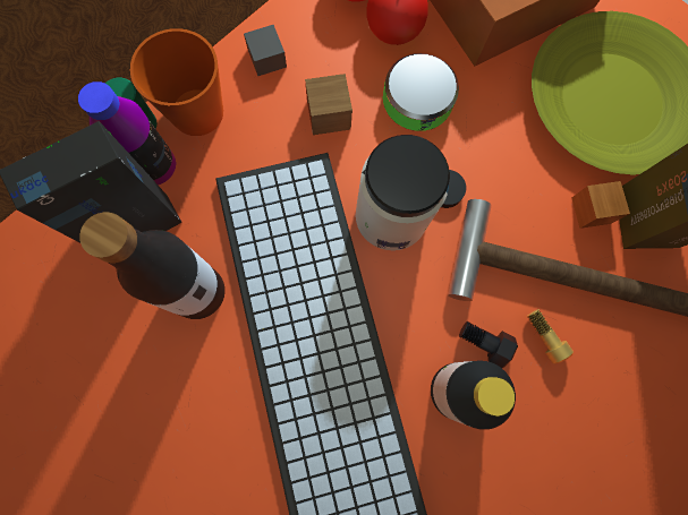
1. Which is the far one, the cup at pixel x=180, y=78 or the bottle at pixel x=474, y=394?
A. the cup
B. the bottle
A.
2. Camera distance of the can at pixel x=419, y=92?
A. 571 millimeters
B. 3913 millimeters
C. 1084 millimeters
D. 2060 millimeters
A.
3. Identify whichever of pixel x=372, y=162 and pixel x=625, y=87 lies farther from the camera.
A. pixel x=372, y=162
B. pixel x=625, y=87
B.
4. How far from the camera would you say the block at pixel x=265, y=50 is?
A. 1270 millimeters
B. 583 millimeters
B.
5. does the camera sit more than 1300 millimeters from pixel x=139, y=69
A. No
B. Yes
A.
